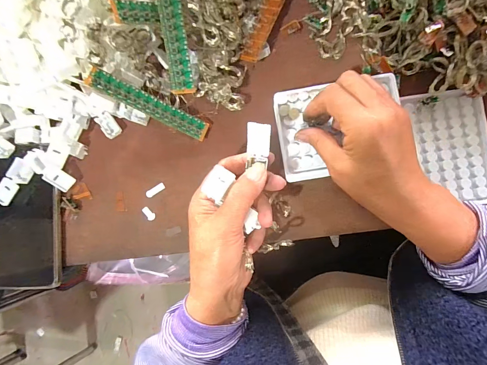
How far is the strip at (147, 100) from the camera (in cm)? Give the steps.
Opposite edges: (88, 75), (206, 134)
Actual size ≈ 14.4 cm
Apparent size = √((206 - 88)² + (134 - 75)²) = 132 px
Focal length ≈ 280 px
Distance = focal length × actual size / apparent size = 280 × 14.4 / 132 = 30.5 cm
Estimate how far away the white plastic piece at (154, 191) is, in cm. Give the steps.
Opposite edges: (146, 196), (164, 184)
Actual size ≈ 2.6 cm
Apparent size = √((164 - 146)² + (196 - 184)²) = 22 px
Distance = focal length × actual size / apparent size = 280 × 2.6 / 22 = 33.1 cm
